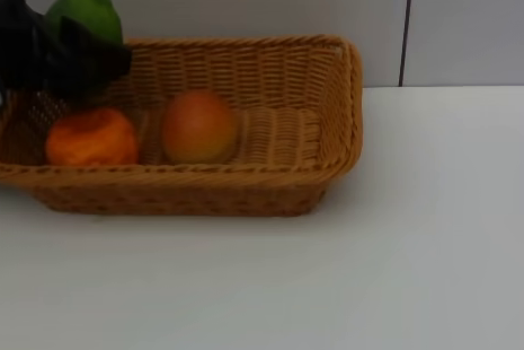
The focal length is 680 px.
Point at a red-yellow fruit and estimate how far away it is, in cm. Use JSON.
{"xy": [200, 127], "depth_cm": 55.4}
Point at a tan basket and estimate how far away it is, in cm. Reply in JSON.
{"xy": [293, 87], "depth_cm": 62.8}
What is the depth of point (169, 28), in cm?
63.4
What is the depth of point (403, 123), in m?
0.625
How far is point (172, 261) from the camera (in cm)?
53.0
